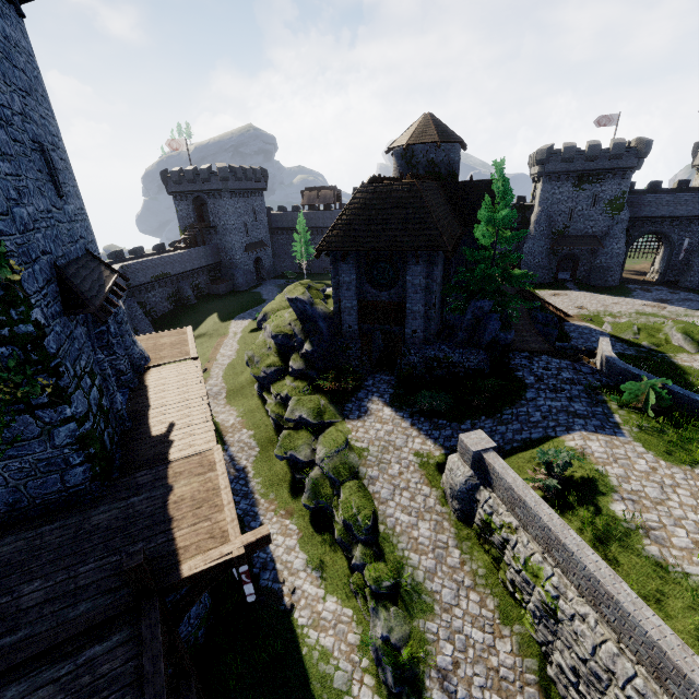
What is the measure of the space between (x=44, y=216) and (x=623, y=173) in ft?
184

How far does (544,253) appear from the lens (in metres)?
48.2

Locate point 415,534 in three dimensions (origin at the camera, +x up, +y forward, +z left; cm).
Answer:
(-688, 1299, -246)

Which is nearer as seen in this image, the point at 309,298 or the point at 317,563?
the point at 317,563

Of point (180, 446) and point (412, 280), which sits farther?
point (412, 280)

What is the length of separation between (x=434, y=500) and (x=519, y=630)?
4.63m

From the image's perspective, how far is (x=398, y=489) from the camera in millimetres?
14477

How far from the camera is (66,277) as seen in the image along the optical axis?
959 cm

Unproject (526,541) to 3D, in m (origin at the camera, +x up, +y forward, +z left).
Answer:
(-5.81, 10.59, -5.38)

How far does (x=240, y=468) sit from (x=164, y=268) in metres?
35.4

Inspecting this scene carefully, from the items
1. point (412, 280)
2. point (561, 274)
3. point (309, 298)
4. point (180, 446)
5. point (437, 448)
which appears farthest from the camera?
point (561, 274)

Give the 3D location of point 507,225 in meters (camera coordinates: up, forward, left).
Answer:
(6.60, 18.61, -8.40)

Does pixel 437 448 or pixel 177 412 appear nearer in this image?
pixel 177 412

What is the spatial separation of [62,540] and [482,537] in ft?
40.3

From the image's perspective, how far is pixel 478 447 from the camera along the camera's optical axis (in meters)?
12.7

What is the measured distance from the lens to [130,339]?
54.0ft

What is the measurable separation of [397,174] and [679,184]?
1753 inches

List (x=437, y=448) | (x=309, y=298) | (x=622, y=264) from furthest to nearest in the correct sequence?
(x=622, y=264) > (x=309, y=298) > (x=437, y=448)

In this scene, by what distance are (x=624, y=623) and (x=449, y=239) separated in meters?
15.9

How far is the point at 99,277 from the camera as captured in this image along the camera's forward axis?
1222cm

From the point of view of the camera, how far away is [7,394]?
7898 mm

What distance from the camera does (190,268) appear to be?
48344 millimetres

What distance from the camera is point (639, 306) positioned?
1487 inches
